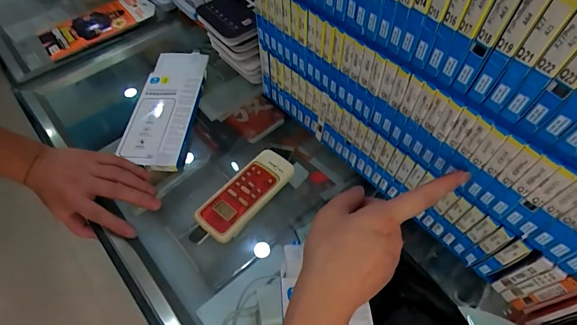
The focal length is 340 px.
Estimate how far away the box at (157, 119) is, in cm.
52.3
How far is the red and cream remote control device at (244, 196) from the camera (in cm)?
43.1
